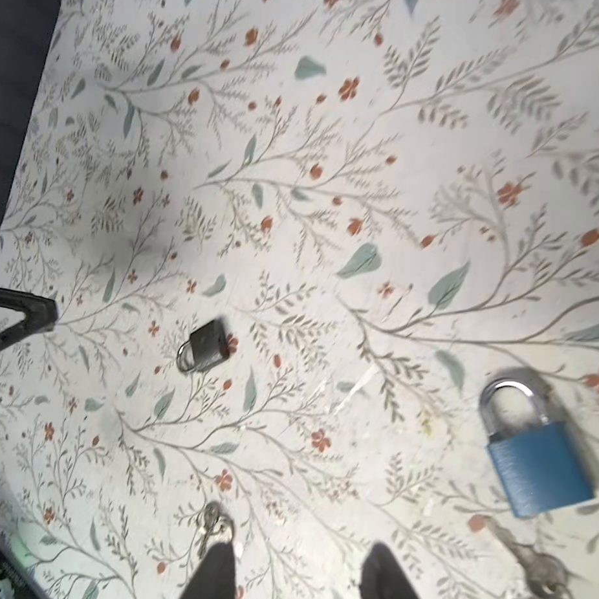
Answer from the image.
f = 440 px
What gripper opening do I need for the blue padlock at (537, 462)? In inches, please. 1.4 inches
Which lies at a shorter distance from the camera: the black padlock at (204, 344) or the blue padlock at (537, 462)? The blue padlock
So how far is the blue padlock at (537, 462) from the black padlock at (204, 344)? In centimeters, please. 23.7 centimeters
